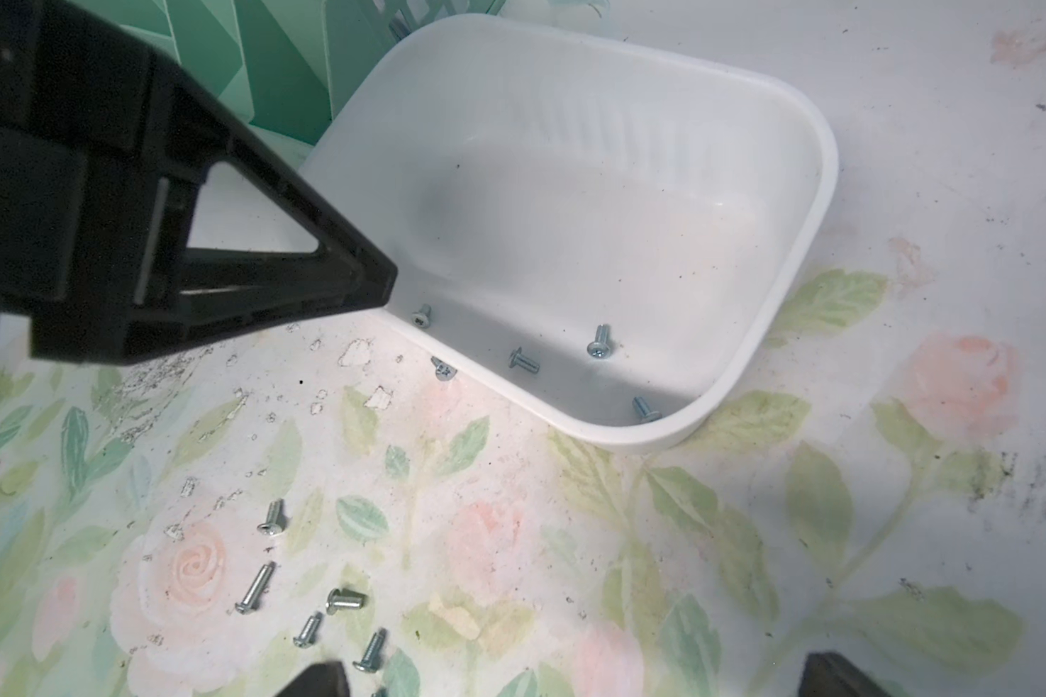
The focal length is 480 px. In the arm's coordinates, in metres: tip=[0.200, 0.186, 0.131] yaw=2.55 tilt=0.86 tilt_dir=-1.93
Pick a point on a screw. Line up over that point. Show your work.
Screw: at (366, 664)
Spot straight below the gripper: (634, 634)
Error right in the image ≈ -0.125 m
Error up in the image ≈ -0.014 m
Image right, in the arm's axes = (cos(yaw), sin(yaw)) = (cos(2.55), sin(2.55)) = (-0.830, 0.558)
Image up, in the arm's axes = (-sin(yaw), cos(yaw)) = (-0.558, -0.830)
Move = error right × image right + error up × image up = -0.125 × (-0.830, 0.558) + (-0.014) × (-0.558, -0.830) = (0.112, -0.058) m
New position = tip + move = (0.200, 0.186) + (0.112, -0.058) = (0.312, 0.128) m
Length of the move = √(0.112² + (-0.058)²) = 0.126 m
Lined up before the move (within 0.02 m)? 0.126 ≥ 0.02, so no
